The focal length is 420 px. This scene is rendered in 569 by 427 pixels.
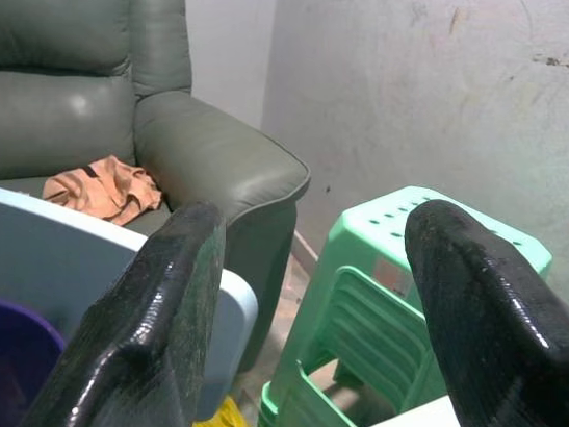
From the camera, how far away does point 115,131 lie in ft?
3.377

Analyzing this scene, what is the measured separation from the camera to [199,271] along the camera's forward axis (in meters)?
0.073

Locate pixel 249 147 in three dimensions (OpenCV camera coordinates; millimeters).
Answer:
(-74, -138, 870)

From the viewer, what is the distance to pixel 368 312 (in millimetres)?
640

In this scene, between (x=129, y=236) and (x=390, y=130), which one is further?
(x=390, y=130)

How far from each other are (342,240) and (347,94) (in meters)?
0.615

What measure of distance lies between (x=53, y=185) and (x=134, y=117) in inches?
11.80

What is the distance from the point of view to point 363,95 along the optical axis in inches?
42.63

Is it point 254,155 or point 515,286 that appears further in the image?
point 254,155

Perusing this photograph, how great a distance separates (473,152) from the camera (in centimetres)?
82.4

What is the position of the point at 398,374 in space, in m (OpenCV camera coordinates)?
(0.164, 0.231, 0.622)

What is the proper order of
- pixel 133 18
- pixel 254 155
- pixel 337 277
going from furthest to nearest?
pixel 133 18 → pixel 254 155 → pixel 337 277

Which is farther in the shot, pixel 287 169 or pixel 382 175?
pixel 382 175

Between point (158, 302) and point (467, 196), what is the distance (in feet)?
2.866

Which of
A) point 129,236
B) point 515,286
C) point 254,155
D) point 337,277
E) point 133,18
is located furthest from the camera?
point 133,18

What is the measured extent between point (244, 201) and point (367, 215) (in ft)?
0.732

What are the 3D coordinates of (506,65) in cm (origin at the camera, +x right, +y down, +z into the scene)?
(39.8, -26.7, 75.2)

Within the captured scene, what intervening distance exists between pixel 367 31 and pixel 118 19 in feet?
2.025

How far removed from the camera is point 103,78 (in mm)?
1028

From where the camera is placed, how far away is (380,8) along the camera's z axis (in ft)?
3.268

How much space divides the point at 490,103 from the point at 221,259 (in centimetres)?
82.4

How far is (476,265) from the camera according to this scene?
0.230 feet

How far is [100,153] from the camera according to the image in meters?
1.009
